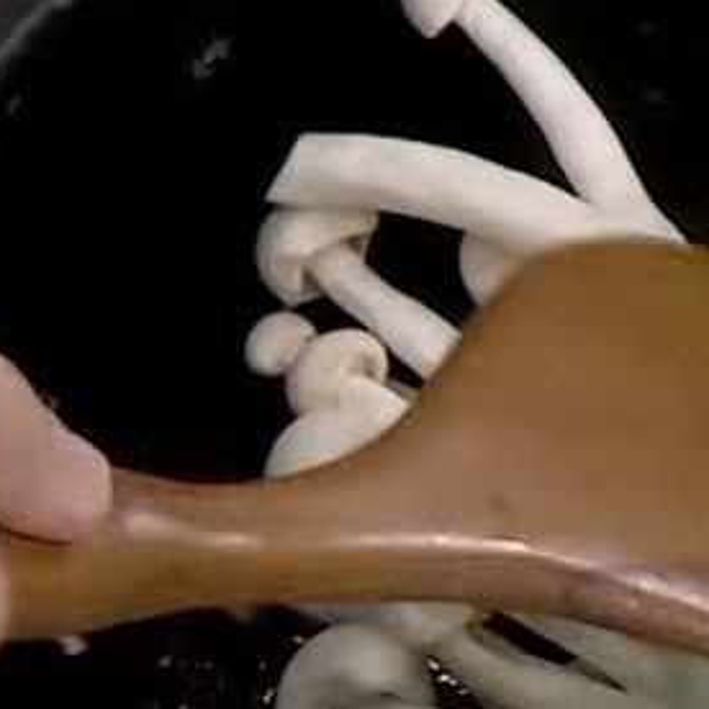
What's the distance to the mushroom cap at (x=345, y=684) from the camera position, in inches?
23.7 inches
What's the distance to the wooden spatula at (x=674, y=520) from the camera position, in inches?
20.8 inches
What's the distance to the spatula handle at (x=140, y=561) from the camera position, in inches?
18.8 inches
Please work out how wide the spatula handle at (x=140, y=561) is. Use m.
0.018 meters
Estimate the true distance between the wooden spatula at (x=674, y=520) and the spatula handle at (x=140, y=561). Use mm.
80 millimeters
